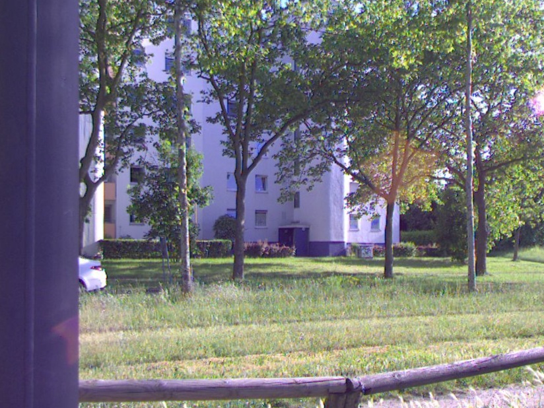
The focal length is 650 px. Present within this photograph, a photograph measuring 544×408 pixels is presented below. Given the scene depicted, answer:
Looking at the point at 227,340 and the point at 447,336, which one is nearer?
the point at 227,340

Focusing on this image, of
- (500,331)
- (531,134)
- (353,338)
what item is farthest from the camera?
(531,134)

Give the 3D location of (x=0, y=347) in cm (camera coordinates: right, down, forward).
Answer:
(-312, 159, 747)

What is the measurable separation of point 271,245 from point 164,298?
35530 millimetres

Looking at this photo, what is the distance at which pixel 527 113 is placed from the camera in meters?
31.6

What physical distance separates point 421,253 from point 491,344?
4230 centimetres

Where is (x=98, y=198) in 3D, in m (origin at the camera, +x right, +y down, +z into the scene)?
(-11.01, -0.28, 41.34)

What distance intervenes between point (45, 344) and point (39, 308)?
3.28m

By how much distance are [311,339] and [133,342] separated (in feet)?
7.79

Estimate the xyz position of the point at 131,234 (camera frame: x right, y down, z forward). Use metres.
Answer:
(-9.00, 1.88, 41.58)

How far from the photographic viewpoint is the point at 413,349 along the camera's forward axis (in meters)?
8.13

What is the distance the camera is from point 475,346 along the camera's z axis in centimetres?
836

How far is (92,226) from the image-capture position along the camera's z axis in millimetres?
40932

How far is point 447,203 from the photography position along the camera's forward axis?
48571 millimetres

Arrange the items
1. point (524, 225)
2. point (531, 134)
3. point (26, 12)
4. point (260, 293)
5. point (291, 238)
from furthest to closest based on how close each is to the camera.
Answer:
point (524, 225) → point (291, 238) → point (531, 134) → point (260, 293) → point (26, 12)

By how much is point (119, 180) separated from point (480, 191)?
81.0 ft

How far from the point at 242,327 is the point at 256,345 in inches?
88.3

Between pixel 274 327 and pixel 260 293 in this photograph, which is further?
pixel 260 293

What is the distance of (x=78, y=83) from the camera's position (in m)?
22.9

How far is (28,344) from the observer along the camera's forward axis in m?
7.69

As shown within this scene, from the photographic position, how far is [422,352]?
793 centimetres

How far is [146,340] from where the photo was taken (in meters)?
8.34

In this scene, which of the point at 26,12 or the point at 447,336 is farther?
the point at 447,336
